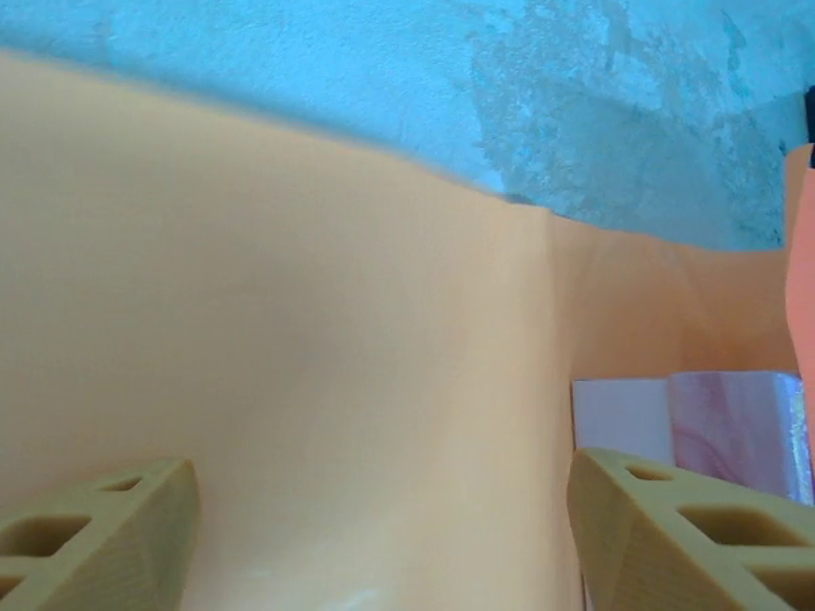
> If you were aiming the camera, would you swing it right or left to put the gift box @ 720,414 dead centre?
right
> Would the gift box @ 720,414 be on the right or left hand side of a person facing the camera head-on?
left
